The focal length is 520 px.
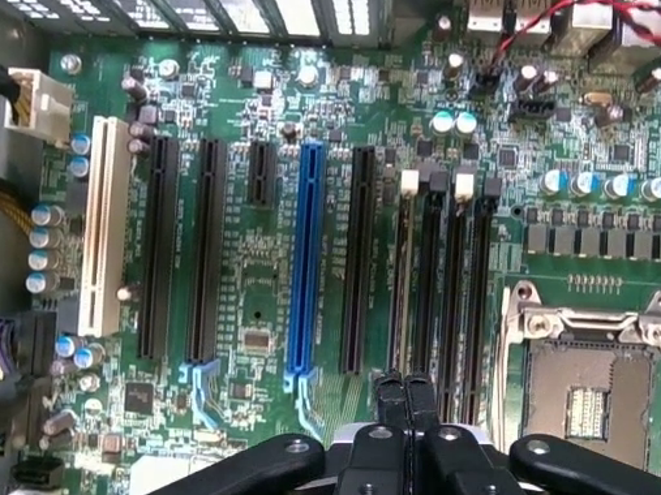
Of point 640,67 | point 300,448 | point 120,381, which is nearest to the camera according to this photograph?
point 300,448

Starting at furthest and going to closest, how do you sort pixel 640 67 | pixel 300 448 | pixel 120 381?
1. pixel 120 381
2. pixel 640 67
3. pixel 300 448

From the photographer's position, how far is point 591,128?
0.657 ft

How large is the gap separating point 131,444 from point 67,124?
0.14 meters

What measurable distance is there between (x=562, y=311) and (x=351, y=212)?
92mm

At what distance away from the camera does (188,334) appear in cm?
20.4

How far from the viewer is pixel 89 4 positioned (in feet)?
0.63

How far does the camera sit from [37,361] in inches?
8.19

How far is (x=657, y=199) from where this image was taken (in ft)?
0.64

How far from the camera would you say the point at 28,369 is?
0.667ft

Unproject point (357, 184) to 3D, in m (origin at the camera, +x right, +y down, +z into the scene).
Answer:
(0.011, -0.025, 0.200)

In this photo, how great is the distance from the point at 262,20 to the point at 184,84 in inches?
1.75

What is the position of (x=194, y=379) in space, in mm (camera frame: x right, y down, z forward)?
(-51, 50, 198)

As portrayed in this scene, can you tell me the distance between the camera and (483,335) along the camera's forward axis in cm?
20.0

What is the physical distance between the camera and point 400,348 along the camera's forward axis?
0.670 feet

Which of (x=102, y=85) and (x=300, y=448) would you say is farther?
(x=102, y=85)

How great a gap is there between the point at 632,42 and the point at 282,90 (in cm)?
13.2

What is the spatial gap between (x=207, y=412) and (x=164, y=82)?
138 mm

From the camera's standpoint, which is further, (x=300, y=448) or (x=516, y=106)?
(x=516, y=106)

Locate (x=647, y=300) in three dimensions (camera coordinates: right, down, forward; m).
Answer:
(0.127, 0.021, 0.197)

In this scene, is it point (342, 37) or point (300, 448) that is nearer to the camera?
point (300, 448)

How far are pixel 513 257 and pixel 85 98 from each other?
189 millimetres

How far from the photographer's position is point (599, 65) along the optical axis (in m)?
0.19
